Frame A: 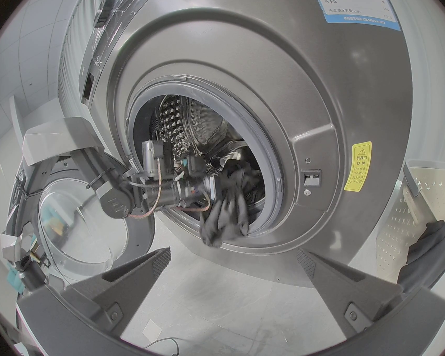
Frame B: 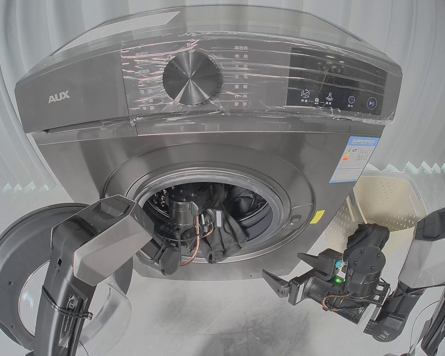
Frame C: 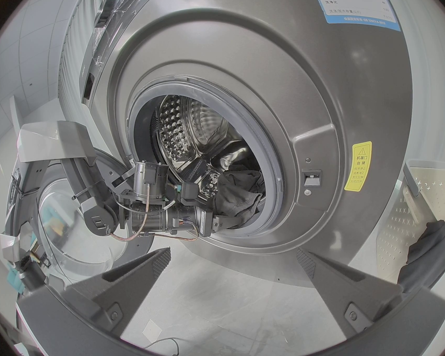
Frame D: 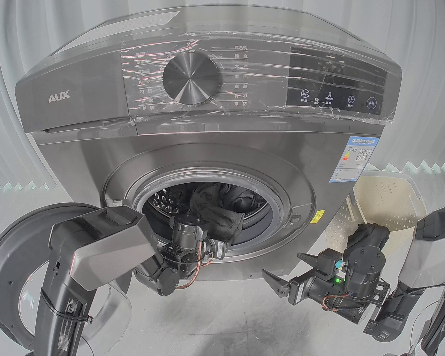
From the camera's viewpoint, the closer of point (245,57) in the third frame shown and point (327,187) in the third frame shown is point (245,57) in the third frame shown.
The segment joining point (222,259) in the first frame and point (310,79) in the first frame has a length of 53.1cm.
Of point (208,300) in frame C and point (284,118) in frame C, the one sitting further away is point (208,300) in frame C.
